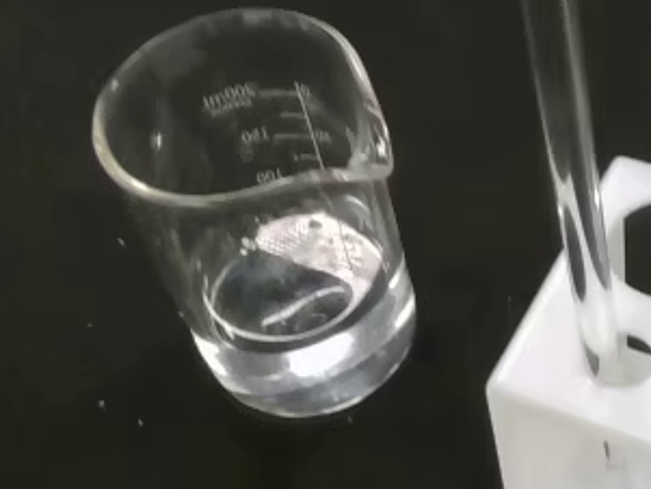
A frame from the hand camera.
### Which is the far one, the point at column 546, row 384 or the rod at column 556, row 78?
the point at column 546, row 384

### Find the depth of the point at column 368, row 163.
31.5 cm

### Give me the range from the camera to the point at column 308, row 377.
36.9 cm

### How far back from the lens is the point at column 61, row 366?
41.0 cm

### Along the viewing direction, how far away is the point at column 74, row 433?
39.3 cm

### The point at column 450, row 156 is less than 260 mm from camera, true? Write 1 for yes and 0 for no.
0

